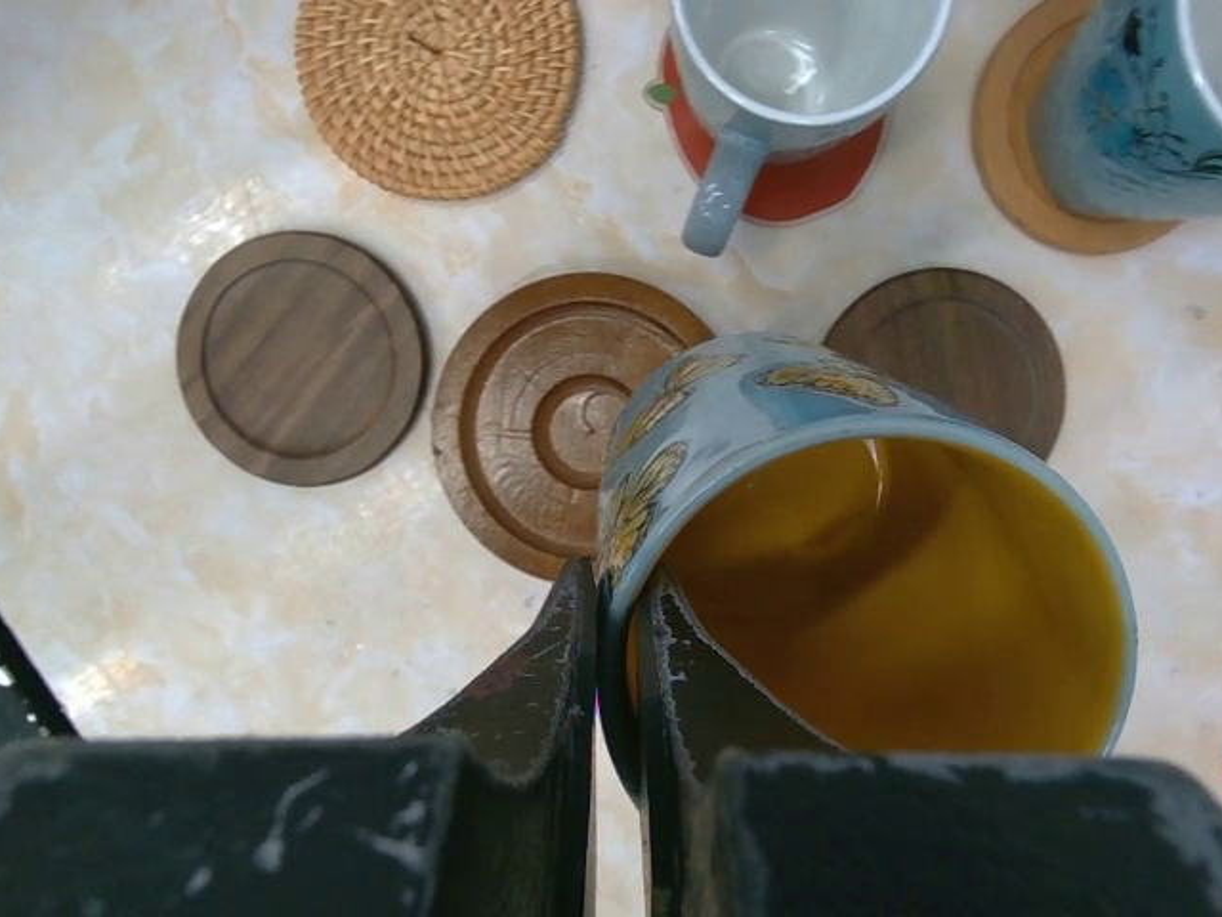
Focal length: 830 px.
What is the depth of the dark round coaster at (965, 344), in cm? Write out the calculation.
Physical size ≈ 7.9 cm
Edges: (868, 290), (1064, 393)
Size in the image = √((1064 − 868)² + (393 − 290)²) = 221 px
Depth = focal length × physical size ÷ size in the image = 830 × 7.9 ÷ 221 = 29.7 cm
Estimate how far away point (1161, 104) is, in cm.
19.1
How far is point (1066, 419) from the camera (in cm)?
29.6
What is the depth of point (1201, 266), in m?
0.291
